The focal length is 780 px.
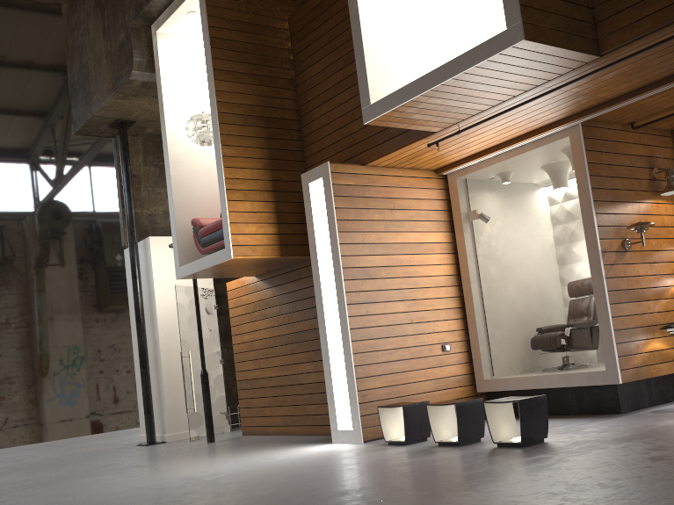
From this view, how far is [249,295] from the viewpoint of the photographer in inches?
439

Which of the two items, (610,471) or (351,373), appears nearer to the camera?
(610,471)

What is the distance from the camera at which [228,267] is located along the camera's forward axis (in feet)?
32.1

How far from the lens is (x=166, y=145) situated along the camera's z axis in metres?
10.5

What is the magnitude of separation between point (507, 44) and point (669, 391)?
4.60m

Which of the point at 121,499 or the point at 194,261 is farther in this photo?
the point at 194,261

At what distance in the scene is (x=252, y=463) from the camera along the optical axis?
769 centimetres

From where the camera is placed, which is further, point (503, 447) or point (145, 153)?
point (145, 153)

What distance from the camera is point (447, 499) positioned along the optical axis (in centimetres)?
452

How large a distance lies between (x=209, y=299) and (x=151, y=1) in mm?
4633

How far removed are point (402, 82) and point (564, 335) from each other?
11.7ft

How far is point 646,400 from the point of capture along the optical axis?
8.08m

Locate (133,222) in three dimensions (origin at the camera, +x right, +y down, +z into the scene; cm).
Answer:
(-320, -47, 1240)

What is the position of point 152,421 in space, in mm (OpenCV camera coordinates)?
(-2822, 2585, 11965)

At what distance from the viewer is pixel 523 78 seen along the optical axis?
6.59 meters

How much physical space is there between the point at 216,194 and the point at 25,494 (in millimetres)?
4710

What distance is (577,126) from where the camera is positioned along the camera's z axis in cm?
799

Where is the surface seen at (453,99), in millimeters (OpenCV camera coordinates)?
(1042, -1361, 6939)

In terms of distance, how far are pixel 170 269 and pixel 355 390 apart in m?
5.22

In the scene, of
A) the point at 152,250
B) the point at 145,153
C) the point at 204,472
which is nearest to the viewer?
the point at 204,472

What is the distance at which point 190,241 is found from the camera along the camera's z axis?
34.2 ft

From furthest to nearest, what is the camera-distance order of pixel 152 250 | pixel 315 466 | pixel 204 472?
1. pixel 152 250
2. pixel 204 472
3. pixel 315 466

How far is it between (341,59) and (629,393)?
16.3 ft
